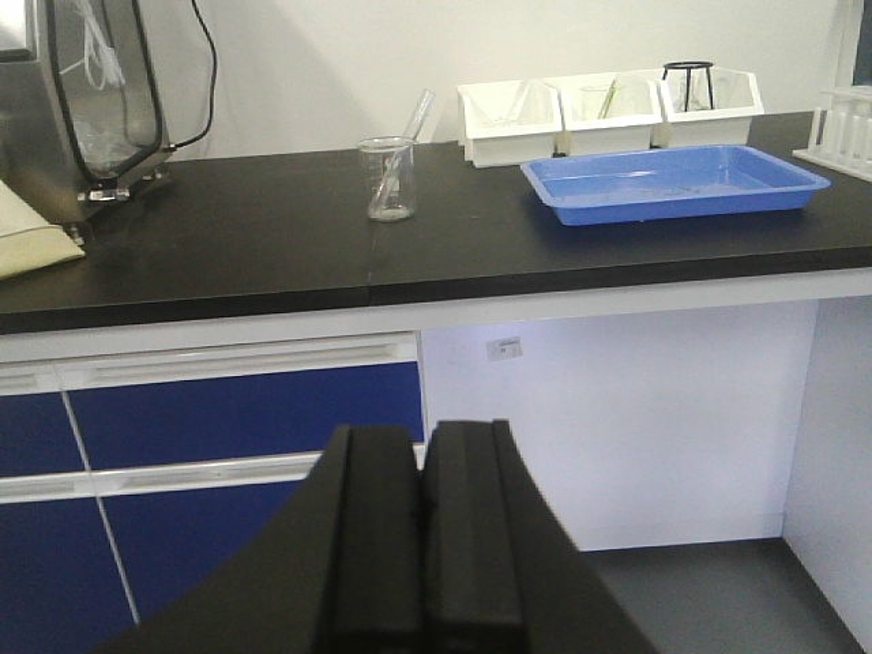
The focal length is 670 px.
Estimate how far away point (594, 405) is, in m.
1.183
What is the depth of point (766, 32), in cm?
130.3
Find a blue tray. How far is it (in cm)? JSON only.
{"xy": [698, 180], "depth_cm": 98.0}
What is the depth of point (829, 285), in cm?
70.8
